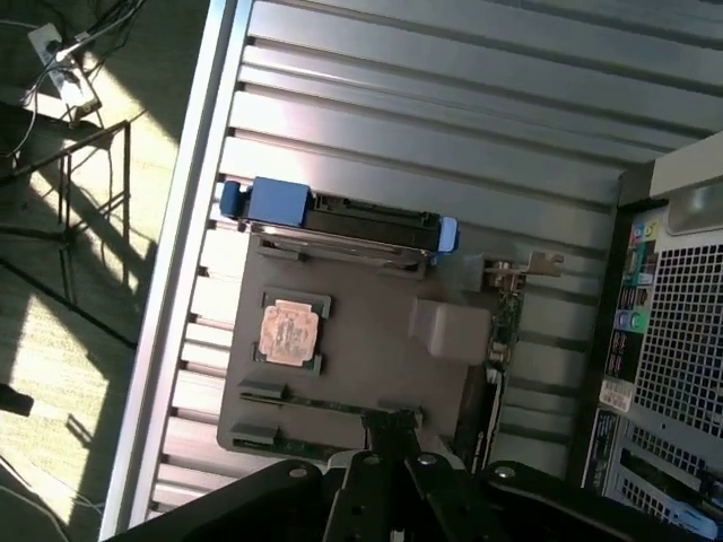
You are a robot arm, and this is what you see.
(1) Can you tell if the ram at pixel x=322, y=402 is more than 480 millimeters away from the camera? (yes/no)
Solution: no
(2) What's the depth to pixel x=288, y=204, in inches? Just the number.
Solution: 8.3
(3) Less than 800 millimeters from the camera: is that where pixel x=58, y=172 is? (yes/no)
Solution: no
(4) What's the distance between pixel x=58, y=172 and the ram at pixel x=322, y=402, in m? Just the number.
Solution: 1.201
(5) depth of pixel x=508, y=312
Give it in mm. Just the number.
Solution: 304
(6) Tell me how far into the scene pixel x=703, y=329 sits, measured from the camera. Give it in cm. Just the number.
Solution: 26.4
